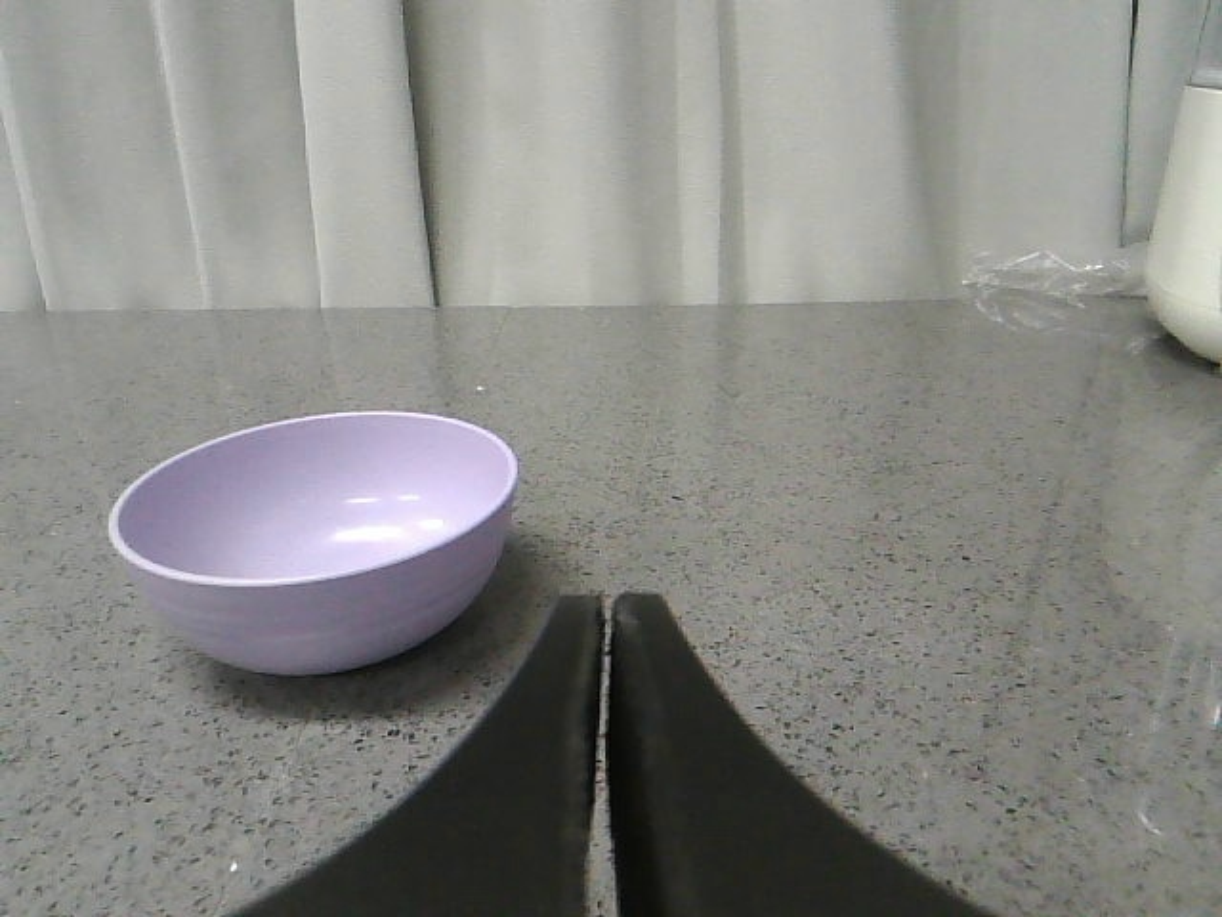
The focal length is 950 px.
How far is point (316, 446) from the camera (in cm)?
38.0
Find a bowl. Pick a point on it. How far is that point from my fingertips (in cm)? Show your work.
Where the fingertips would meet: pixel (610, 669), depth ≈ 12.0 cm
Bowl: pixel (316, 537), depth ≈ 37.2 cm
Forward = object depth - fingertip depth = 37.2 - 12.0 = 25.2 cm
Right of the fingertips ≈ -11.4 cm
Down from the fingertips ≈ 1.1 cm
Straight-line distance = sqrt(forward^2 + right^2 + down^2) = sqrt(25.2^2 + (-11.4)^2 + 1.1^2) = 27.7 cm
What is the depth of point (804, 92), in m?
0.731
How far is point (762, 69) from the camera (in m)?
0.732
